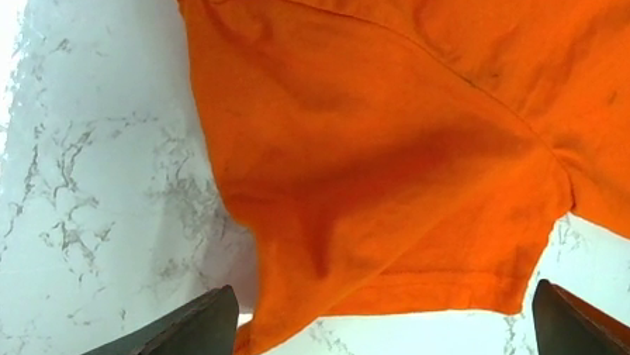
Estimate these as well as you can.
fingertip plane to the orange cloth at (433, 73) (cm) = 10.8
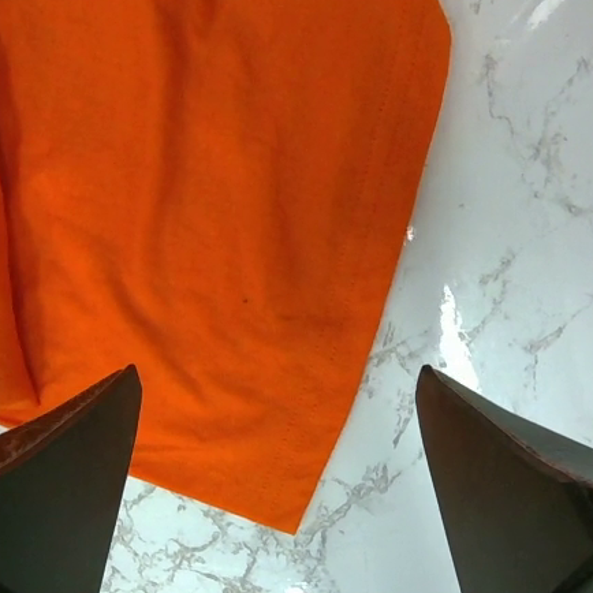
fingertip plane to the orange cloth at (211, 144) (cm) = 10.1
